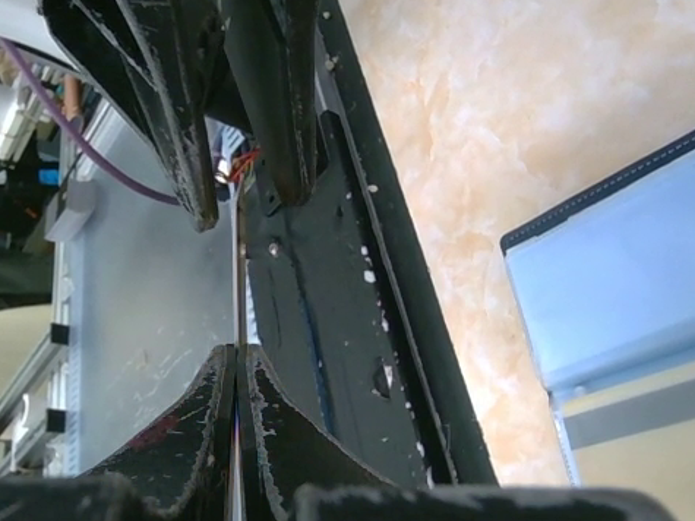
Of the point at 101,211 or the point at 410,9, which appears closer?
the point at 410,9

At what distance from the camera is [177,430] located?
88mm

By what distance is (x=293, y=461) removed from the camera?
0.080 m

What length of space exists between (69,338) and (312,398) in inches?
20.62

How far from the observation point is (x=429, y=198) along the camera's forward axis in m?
0.370

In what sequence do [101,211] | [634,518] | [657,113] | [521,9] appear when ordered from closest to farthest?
[634,518] < [657,113] < [521,9] < [101,211]

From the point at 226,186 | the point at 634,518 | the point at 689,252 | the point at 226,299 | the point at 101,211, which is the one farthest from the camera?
the point at 101,211

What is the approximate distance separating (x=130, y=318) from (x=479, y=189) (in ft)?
1.434

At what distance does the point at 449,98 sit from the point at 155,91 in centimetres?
25.3

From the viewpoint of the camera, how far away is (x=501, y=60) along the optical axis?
353 mm

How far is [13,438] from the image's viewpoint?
829 millimetres

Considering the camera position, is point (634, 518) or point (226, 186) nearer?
point (634, 518)

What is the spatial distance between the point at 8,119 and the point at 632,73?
1308 millimetres

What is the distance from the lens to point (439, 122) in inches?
14.87

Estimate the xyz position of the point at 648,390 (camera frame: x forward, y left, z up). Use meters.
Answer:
(0.246, -0.108, -0.047)

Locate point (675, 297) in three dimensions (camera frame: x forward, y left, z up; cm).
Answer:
(24.7, -11.7, -1.4)

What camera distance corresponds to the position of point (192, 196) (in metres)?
0.149

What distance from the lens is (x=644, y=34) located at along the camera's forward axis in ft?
0.969

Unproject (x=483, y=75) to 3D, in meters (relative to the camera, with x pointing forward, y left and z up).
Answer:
(0.360, -0.072, 0.101)

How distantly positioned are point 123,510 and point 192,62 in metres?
0.121

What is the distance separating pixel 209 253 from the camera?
54.4 cm

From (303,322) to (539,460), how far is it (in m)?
0.183

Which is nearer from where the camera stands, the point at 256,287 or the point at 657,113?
the point at 657,113
